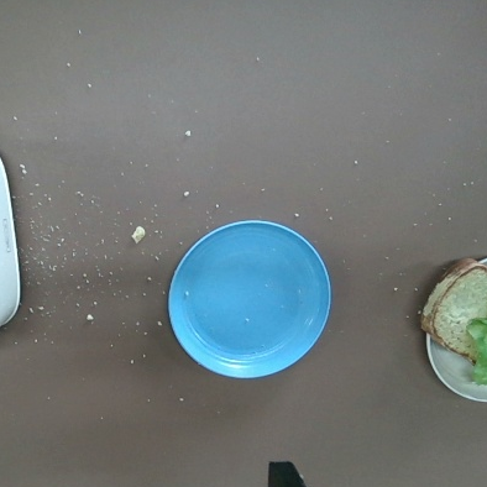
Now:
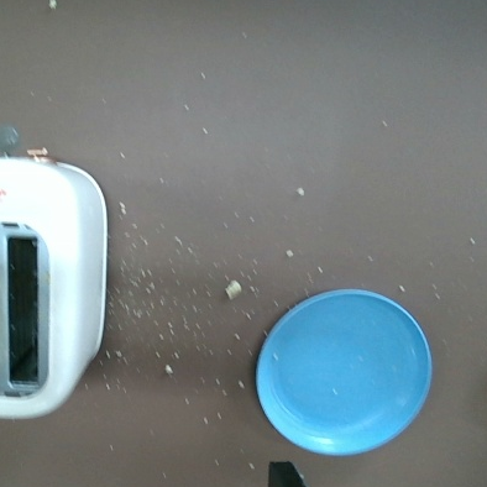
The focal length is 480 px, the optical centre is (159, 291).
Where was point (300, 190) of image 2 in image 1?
[188, 133]
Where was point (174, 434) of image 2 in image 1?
[105, 378]
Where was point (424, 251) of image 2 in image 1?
[312, 177]
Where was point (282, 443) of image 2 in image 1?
[205, 374]
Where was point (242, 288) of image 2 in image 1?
[147, 232]
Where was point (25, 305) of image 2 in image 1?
out of view
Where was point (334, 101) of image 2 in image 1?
[207, 43]
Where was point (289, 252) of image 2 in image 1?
[186, 193]
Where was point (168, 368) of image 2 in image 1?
[90, 317]
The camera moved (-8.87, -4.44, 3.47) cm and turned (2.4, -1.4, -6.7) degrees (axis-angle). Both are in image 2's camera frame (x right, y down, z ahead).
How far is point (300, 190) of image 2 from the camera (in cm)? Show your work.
Same point in image 1: (188, 133)
Lens distortion: small
Corrected for the turn = (188, 133) rotated by (-2.4, 1.4, 6.7) degrees = (216, 160)
Shift in x = 216 − 300 = -84 px
Pixels from centre = 216 − 159 = 57 px
Depth = (focal length × move right − pixels from centre × move ahead) ÷ shift = (480 × (-8.87) − 57 × 3.47) ÷ (-84) = (-4257.6 − 197.79) ÷ (-84) = -4455.39 ÷ (-84) = 53.0 cm
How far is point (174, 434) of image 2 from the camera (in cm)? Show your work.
Same point in image 1: (105, 378)
Lens distortion: small
Corrected for the turn = (105, 378) rotated by (-2.4, 1.4, 6.7) degrees = (105, 392)
Shift in x = 105 − 174 = -69 px
Pixels from centre = 105 − 159 = -54 px
Depth = (focal length × move right − pixels from centre × move ahead) ÷ shift = (480 × (-8.87) − (-54) × 3.47) ÷ (-69) = (-4257.6 − (-187.38)) ÷ (-69) = -4070.22 ÷ (-69) = 59.0 cm
